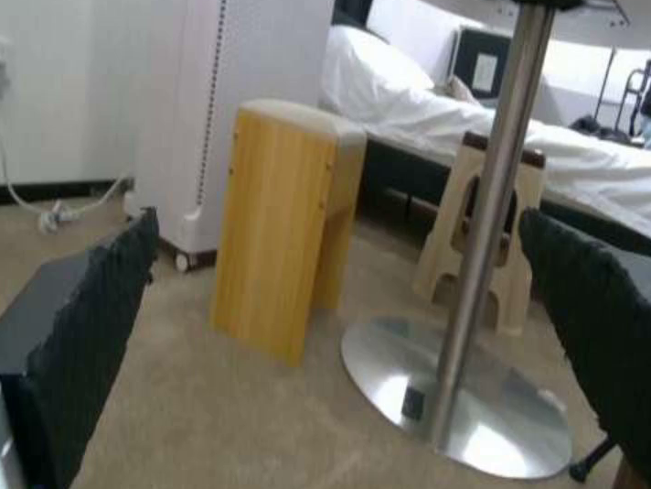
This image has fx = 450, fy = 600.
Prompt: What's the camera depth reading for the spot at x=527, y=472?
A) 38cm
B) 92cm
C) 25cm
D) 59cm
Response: B

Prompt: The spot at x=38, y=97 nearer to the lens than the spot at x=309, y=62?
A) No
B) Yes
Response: B

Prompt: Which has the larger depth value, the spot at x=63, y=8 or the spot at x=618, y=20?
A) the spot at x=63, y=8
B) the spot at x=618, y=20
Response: A

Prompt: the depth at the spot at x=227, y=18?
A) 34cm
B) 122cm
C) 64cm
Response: B

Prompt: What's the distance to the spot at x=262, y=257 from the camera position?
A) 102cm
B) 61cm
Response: A

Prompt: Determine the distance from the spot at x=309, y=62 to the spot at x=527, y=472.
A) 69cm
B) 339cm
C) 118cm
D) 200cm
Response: C

